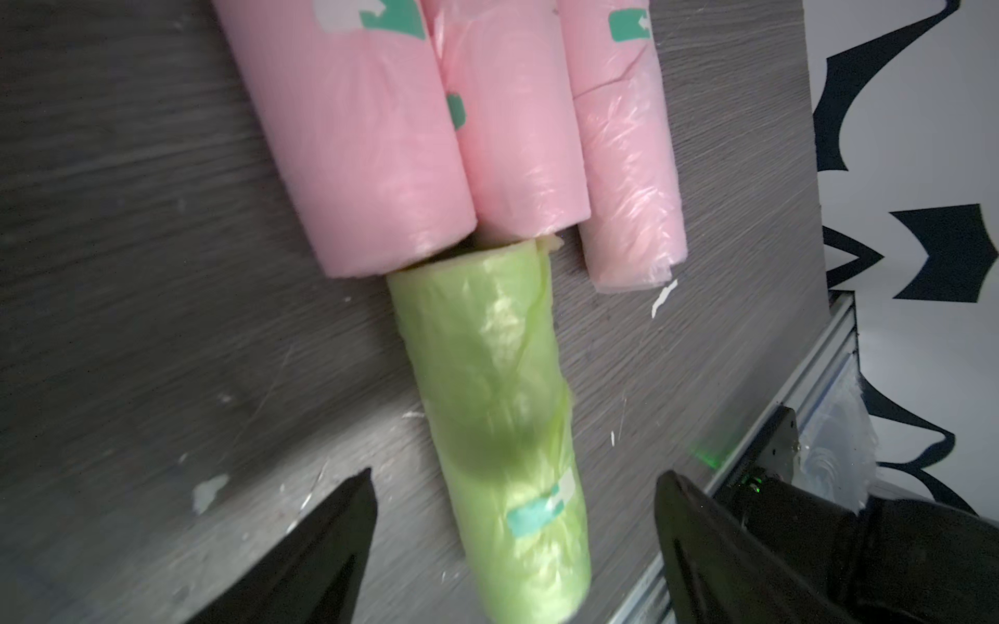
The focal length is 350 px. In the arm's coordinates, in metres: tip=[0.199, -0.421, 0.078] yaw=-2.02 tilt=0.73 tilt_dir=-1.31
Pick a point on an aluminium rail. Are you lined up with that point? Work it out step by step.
Aluminium rail: at (801, 388)
Where the gripper would land if lowered straight down: (469, 464)
Offset right in the image ≈ 0.406 m
Offset up in the image ≈ -0.042 m, after correcting for the viewing angle (in raw pixels, the point is above the landing spot)
Image right, in the arm's axes = (cos(yaw), sin(yaw)) = (cos(-2.02), sin(-2.02)) = (-0.434, -0.901)
Image up, in the arm's axes = (-sin(yaw), cos(yaw)) = (0.901, -0.434)
Move = offset right × image right + offset up × image up = 0.406 × (-0.434, -0.901) + (-0.042) × (0.901, -0.434) = (-0.214, -0.348) m
Target = tip + move = (0.199, -0.421) + (-0.214, -0.348) = (-0.015, -0.769) m
Distance to move = √((-0.214)² + (-0.348)²) = 0.409 m
Lined up (within 0.02 m)? 0.409 ≥ 0.02, so no
